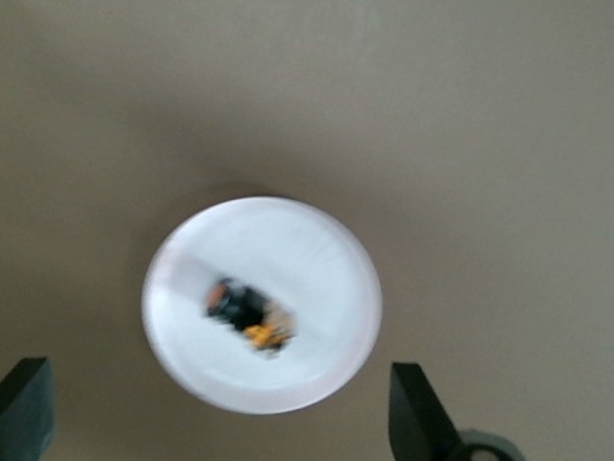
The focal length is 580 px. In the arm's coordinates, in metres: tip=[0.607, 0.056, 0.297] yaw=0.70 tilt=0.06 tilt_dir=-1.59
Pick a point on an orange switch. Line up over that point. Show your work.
Orange switch: pixel (248, 314)
Where the gripper would land: (263, 180)
Offset right in the image ~ -0.011 m
Offset up in the image ~ -0.099 m
Image right, in the arm's axes = (cos(yaw), sin(yaw)) = (cos(0.70), sin(0.70)) = (0.765, 0.644)
Image up, in the arm's axes = (-sin(yaw), cos(yaw)) = (-0.644, 0.765)
Move = offset right * image right + offset up * image up = -0.011 * (0.765, 0.644) + (-0.099) * (-0.644, 0.765) = (0.055, -0.083) m
New position = tip + move = (0.607, 0.056) + (0.055, -0.083) = (0.662, -0.027) m
Length of the move = sqrt(0.055**2 + (-0.083)**2) = 0.100 m
Already lined up (within 0.02 m)? 0.100 >= 0.02, so no
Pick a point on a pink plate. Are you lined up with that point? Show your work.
Pink plate: pixel (315, 254)
Where the gripper would land: (263, 180)
Offset right in the image ~ 0.041 m
Offset up in the image ~ -0.061 m
Image right, in the arm's axes = (cos(yaw), sin(yaw)) = (cos(0.70), sin(0.70)) = (0.765, 0.644)
Image up, in the arm's axes = (-sin(yaw), cos(yaw)) = (-0.644, 0.765)
Move = offset right * image right + offset up * image up = 0.041 * (0.765, 0.644) + (-0.061) * (-0.644, 0.765) = (0.071, -0.020) m
New position = tip + move = (0.607, 0.056) + (0.071, -0.020) = (0.678, 0.036) m
Length of the move = sqrt(0.071**2 + (-0.020)**2) = 0.074 m
Lined up (within 0.02 m)? 0.074 >= 0.02, so no
